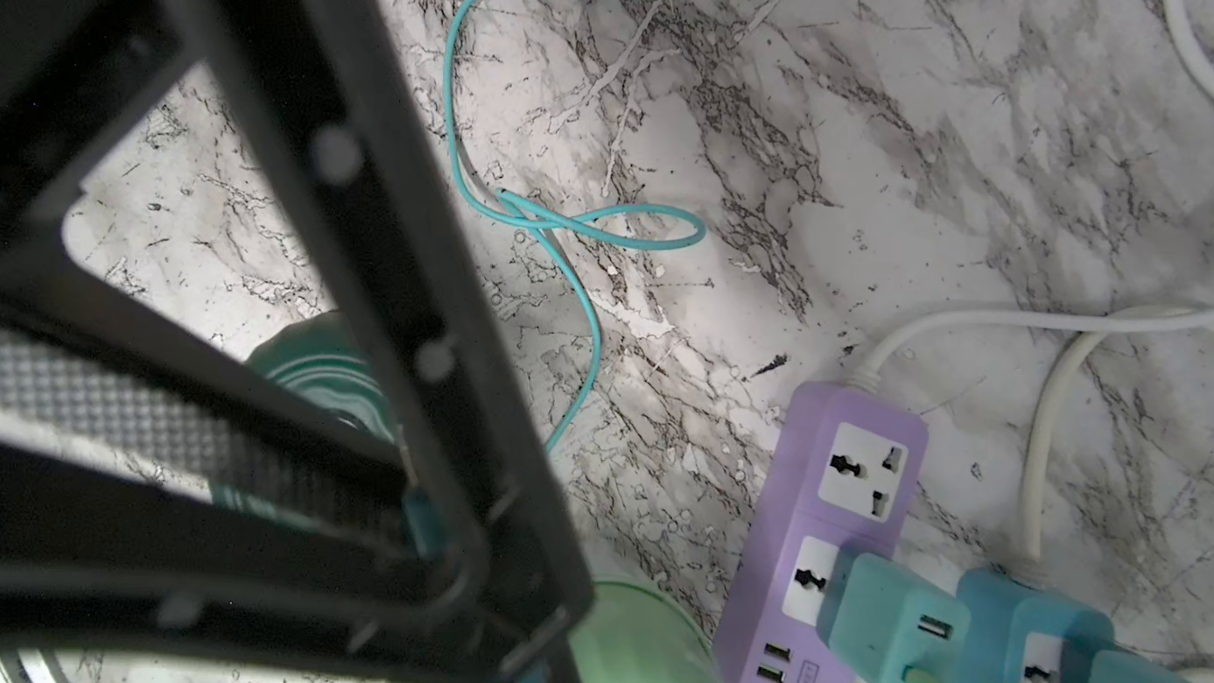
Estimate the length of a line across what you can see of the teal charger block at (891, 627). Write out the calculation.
Actual size ≈ 4.2 cm
Edges: (862, 678), (920, 577)
Size in pixels = √((920 - 862)² + (678 - 577)²) = 116 px
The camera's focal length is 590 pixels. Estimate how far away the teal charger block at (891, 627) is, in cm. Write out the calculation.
Depth = focal length · actual size / size in pixels = 590 · 4.2 / 116 = 21.4 cm
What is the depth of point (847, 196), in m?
0.299
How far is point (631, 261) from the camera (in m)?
0.293
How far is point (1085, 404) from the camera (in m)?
0.300
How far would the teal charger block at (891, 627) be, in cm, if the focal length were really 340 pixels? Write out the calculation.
Depth = focal length · actual size / size in pixels = 340 · 4.2 / 116 = 12.3 cm
